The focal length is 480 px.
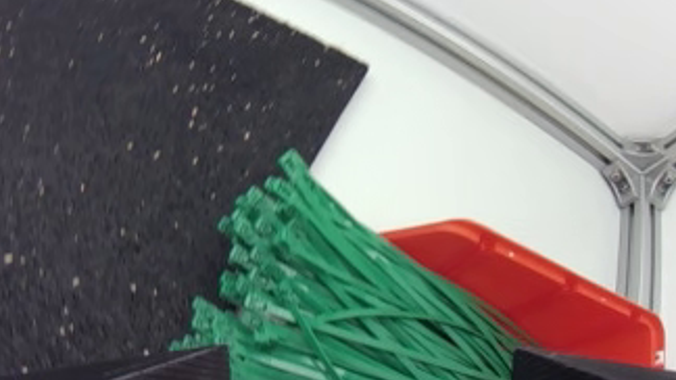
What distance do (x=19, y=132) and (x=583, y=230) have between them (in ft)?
1.85

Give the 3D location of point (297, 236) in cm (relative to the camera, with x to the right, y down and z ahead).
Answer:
(-2.3, 2.6, 26.7)

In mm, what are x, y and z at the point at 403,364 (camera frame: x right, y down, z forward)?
(39, 104, 268)

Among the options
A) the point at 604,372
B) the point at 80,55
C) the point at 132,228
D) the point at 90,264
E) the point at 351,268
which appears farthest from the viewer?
the point at 80,55

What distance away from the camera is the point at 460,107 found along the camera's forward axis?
1.647 feet

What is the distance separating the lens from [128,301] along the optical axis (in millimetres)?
298

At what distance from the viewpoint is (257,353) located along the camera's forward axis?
0.783 feet

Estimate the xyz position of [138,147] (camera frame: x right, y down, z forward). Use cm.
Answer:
(-15.8, -3.6, 35.4)

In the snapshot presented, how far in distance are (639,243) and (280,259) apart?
420 mm

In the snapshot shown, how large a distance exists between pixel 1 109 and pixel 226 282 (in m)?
0.27

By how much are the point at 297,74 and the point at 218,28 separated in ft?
0.30

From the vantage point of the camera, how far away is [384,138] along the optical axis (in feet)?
1.46

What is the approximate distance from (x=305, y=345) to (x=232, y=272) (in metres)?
0.06

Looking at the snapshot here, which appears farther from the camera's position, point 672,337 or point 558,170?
point 558,170

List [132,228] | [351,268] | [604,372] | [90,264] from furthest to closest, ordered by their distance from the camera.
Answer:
[132,228]
[90,264]
[351,268]
[604,372]

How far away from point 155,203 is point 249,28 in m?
0.20

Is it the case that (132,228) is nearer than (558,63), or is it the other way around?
(132,228)

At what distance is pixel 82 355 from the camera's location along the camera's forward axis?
270 millimetres

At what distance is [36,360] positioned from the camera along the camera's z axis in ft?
0.85

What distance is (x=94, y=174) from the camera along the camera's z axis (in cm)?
33.2

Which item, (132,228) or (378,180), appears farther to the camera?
(378,180)

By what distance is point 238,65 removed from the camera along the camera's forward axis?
1.376 ft

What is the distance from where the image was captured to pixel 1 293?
0.27m
